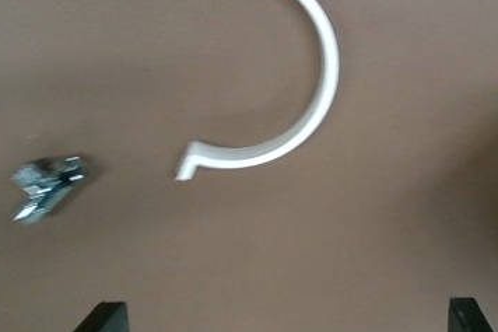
<question>Say whether the white curved strip is less than 130 millimeters from the pincer tips. Return a boolean.</question>
<answer>false</answer>
